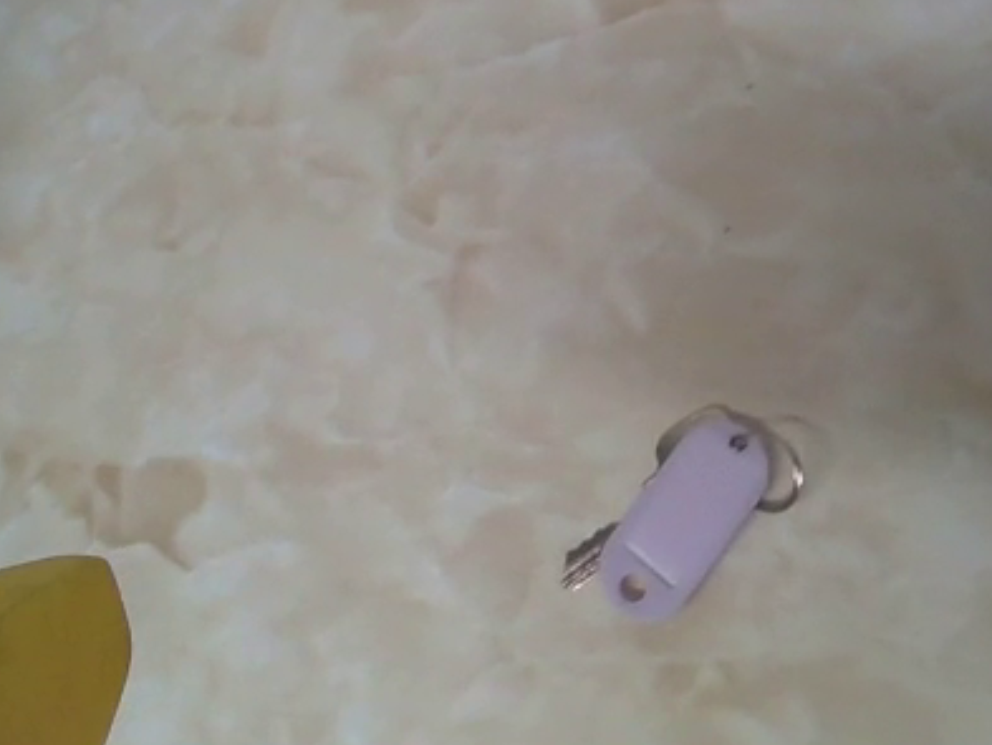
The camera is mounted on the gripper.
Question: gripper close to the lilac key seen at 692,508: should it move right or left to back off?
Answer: Left

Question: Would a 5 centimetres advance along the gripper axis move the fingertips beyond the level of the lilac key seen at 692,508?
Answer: No

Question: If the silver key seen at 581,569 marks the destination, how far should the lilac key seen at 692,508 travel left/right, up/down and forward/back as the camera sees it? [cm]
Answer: 2.5 centimetres left / 1.5 centimetres down / 0.5 centimetres forward

